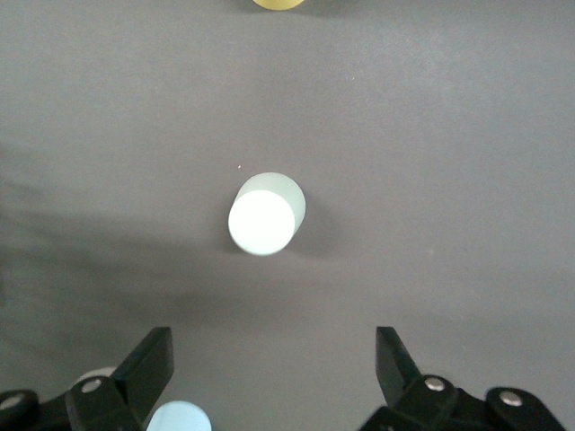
Of the spot at pixel 521,92 and the upturned mint green plastic cup at 265,215, the camera is farther from the spot at pixel 521,92.
Relative to the camera, the spot at pixel 470,274 sits at a depth of 38.2 centimeters.
Looking at the spot at pixel 92,378 and the spot at pixel 291,160, the camera sits closer to the spot at pixel 92,378.
The range from the camera to the spot at pixel 532,348 is 39.5 centimeters.
Judging by eye, the spot at pixel 504,337 is 39.4 centimeters from the camera.
